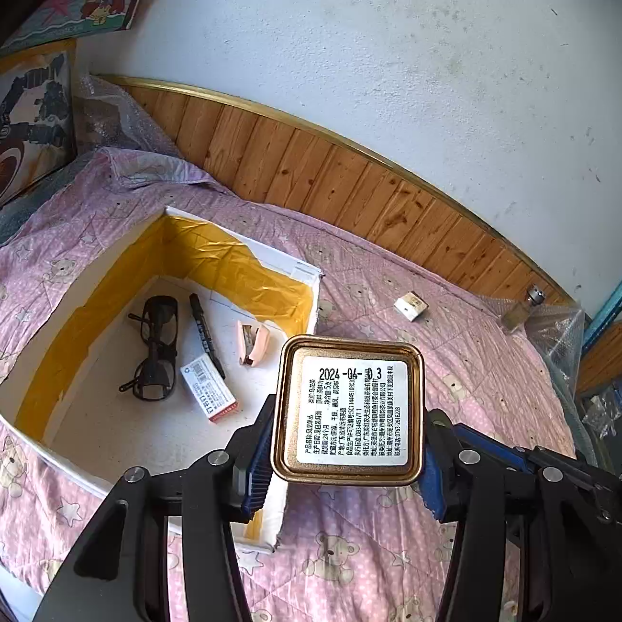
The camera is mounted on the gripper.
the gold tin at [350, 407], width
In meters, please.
About 0.05 m.
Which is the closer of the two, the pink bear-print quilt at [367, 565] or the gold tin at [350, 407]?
The gold tin.
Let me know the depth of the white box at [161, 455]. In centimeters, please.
About 23 cm.
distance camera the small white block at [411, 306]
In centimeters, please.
About 61 cm.
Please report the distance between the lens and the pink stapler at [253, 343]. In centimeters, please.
About 36 cm.
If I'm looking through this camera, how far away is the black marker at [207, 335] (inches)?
About 13 in.
